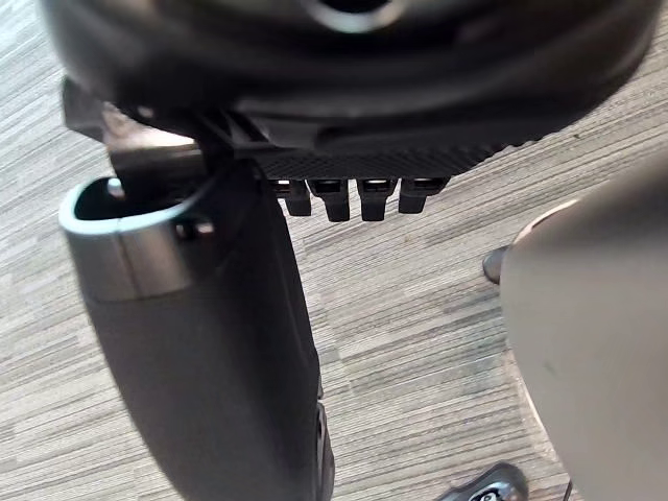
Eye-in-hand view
The image puts the spot at (x=336, y=194) at a depth of 128 mm.
Along the camera's viewing axis, the spot at (x=144, y=460) is 655 mm out.
Along the camera's viewing axis, the spot at (x=220, y=100) is 41 mm out.
